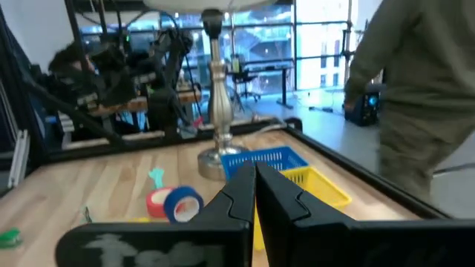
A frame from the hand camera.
<question>From the wrist camera's view, if the gripper slides right, is it moving toward or away from the blue tape roll?
[1] toward
[2] away from</question>
<answer>[2]</answer>
<question>Which side of the gripper, right or left, faces toward the blue tape roll in the camera image?
[1] left
[2] right</question>
<answer>[1]</answer>
